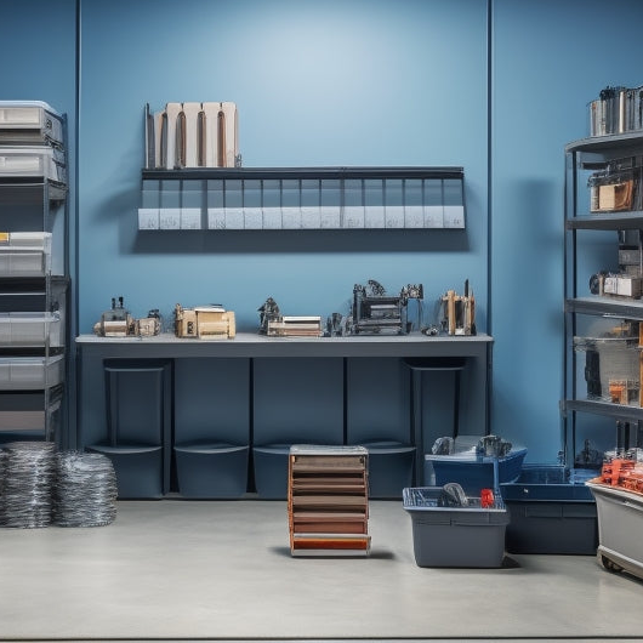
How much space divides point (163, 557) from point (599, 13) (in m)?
4.74

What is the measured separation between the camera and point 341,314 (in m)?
7.66

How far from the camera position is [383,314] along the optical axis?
7.32m

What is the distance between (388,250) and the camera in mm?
7758

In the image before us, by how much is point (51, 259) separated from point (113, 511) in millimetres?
1713

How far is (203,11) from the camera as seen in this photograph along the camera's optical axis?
302 inches

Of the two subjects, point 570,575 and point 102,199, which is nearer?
point 570,575

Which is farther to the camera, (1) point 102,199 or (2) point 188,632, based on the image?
(1) point 102,199

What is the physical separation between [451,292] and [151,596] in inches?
123

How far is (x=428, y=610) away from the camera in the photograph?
16.0 feet

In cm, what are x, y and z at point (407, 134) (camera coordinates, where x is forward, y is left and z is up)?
(775, -58, 128)

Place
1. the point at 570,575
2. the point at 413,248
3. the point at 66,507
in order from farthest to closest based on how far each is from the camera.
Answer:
1. the point at 413,248
2. the point at 66,507
3. the point at 570,575

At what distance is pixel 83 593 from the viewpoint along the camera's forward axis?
16.7ft

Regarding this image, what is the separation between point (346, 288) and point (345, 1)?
1.95 metres

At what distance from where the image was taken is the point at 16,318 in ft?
22.9

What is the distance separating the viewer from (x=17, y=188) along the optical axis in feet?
23.9

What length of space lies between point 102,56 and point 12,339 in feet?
6.80

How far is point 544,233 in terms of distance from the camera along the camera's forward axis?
25.7 feet

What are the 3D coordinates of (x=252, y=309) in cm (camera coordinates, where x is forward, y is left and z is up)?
(776, 47, 8)

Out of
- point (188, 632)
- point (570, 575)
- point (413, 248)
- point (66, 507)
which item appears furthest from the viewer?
point (413, 248)

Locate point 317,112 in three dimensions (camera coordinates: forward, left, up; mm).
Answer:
(7716, 30, 1428)

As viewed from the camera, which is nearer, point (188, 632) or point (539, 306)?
point (188, 632)

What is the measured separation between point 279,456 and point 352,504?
161cm
